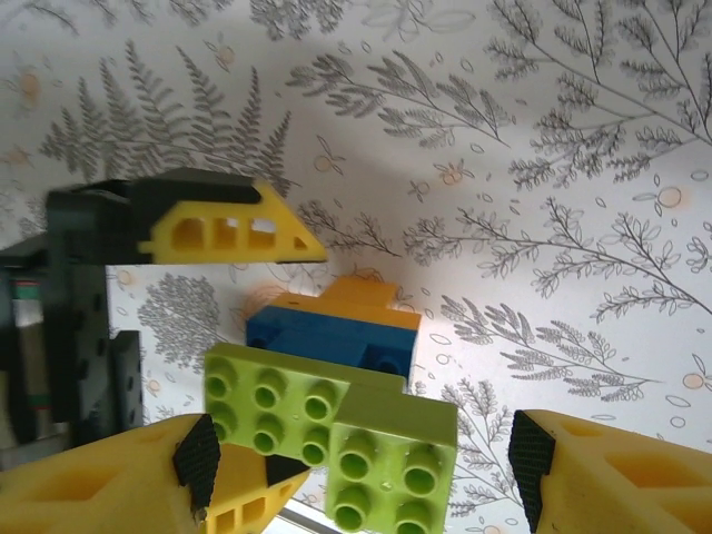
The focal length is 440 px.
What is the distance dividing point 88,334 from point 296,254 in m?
0.071

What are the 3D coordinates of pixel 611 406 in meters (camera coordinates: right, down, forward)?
(0.127, 0.071, 0.217)

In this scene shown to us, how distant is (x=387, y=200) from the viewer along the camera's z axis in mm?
218

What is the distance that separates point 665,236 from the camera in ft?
0.637

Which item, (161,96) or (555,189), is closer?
(555,189)

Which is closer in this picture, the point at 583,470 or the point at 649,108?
the point at 583,470

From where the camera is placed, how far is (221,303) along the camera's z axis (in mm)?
252

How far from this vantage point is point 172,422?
0.085 meters

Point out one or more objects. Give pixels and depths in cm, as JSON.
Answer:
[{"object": "green bricks", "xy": [335, 427], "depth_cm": 11.0}, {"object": "orange brick", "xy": [358, 298], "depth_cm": 20.2}, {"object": "blue brick", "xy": [328, 339], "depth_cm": 15.6}]

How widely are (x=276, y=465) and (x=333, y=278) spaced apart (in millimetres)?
95

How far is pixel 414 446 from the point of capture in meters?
0.107

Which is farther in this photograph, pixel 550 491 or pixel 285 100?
pixel 285 100

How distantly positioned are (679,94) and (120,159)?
0.278m

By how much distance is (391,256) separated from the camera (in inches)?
8.82

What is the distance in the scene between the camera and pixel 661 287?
0.654ft

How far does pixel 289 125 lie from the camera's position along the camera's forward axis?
0.220 metres

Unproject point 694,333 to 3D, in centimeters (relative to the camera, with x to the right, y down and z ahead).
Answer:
(15.7, 3.1, 20.1)

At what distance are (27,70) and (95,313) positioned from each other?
19.4cm
